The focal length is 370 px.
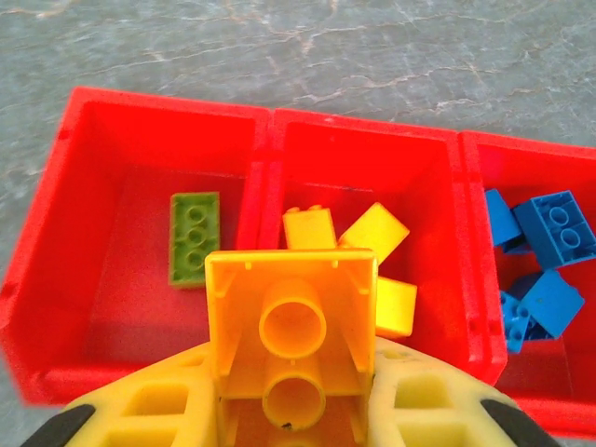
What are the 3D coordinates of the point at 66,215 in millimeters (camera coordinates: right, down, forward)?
(-130, -5, 209)

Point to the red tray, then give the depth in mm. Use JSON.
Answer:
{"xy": [158, 104], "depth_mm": 221}

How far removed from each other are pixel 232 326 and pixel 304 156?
19.0 cm

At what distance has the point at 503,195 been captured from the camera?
278mm

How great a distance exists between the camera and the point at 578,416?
211 mm

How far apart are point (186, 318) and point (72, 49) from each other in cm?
26.2

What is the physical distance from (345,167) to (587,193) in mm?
173

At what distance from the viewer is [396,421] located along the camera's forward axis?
0.200ft

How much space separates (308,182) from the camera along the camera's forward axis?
290 millimetres

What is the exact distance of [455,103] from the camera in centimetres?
34.3

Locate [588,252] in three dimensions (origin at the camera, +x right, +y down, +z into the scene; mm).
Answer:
(193, 19, 238)

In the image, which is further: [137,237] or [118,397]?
[137,237]

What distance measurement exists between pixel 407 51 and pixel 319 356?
36.1cm

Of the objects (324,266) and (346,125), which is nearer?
(324,266)

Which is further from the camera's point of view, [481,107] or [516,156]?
[481,107]

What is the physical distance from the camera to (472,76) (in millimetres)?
357

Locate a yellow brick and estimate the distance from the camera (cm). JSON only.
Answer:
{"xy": [291, 327], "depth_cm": 7.6}

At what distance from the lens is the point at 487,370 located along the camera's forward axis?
7.29 inches

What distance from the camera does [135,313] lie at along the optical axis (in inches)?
9.81
